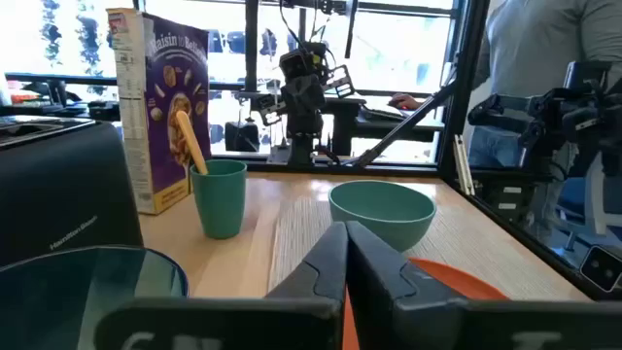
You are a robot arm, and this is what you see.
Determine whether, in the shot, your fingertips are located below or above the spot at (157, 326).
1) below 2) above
2
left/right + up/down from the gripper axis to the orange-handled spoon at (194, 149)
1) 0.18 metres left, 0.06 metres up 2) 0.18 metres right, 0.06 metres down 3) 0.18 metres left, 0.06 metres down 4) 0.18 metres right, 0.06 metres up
3
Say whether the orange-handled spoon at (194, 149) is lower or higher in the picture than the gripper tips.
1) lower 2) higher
2
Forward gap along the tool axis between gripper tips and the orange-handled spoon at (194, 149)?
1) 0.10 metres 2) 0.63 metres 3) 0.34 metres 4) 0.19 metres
3
